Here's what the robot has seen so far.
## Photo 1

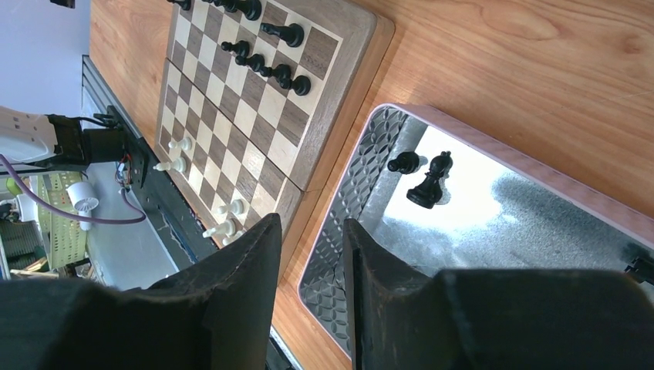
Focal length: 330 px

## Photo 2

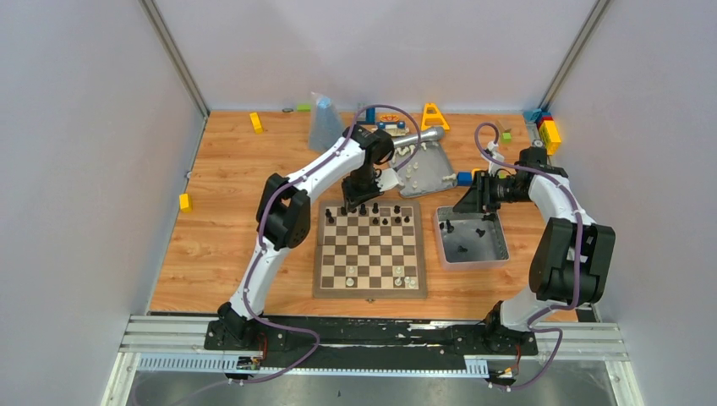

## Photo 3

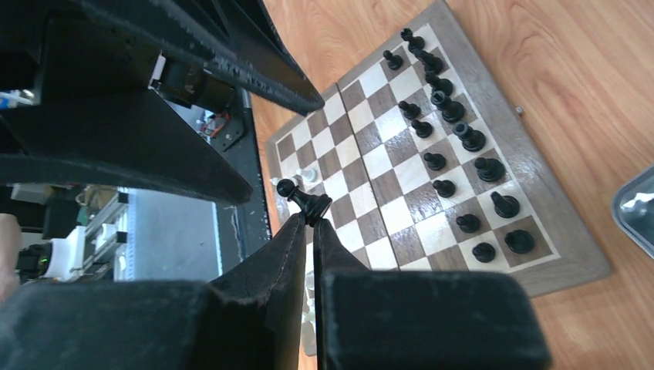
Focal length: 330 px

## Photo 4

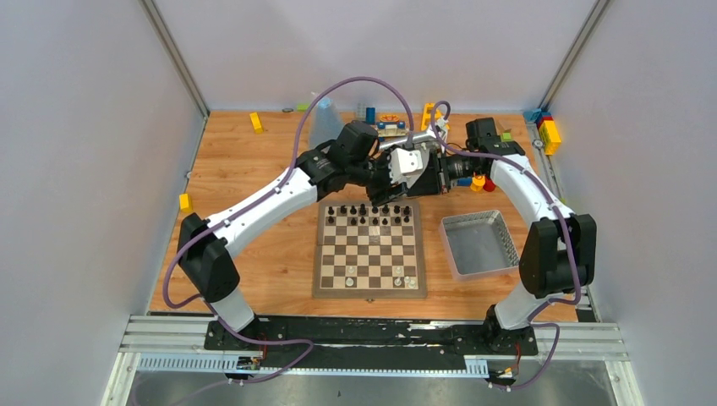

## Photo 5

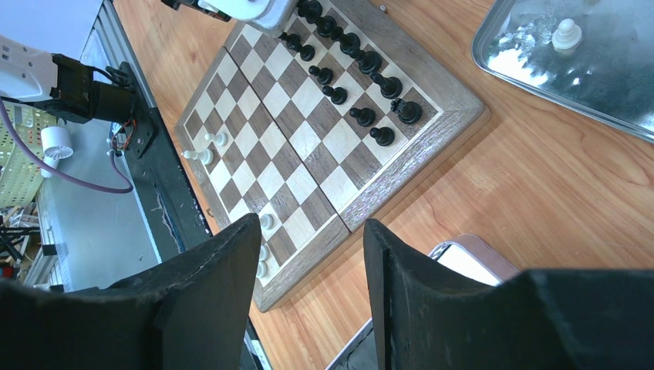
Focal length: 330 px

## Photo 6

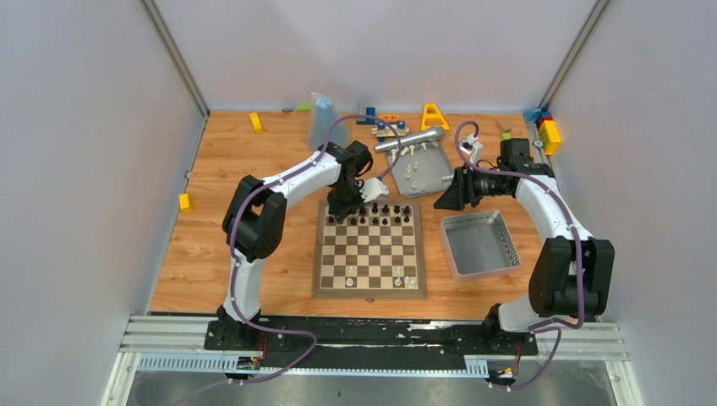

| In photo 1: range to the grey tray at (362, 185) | 24.3 centimeters |
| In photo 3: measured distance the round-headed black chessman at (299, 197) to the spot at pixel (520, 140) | 20.9 centimeters |
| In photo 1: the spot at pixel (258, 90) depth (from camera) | 30.1 centimeters |
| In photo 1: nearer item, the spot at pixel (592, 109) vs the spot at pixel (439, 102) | the spot at pixel (592, 109) |
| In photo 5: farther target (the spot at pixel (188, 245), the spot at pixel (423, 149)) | the spot at pixel (188, 245) |
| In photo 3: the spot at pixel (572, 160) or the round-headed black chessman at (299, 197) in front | the round-headed black chessman at (299, 197) |
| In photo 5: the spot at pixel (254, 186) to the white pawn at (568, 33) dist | 29.3 centimeters |
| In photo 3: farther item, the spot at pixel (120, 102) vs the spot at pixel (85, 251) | the spot at pixel (85, 251) |
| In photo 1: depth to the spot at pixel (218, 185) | 37.2 centimeters |
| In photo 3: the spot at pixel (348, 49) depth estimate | 44.3 centimeters |
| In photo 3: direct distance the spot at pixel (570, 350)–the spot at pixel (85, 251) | 114.2 centimeters |
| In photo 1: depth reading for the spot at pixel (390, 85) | 23.9 centimeters |
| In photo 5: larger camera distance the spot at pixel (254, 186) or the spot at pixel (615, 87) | the spot at pixel (254, 186) |
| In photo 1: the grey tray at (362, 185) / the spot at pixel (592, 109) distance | 13.8 centimeters |
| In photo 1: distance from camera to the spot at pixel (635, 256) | 15.9 centimeters |
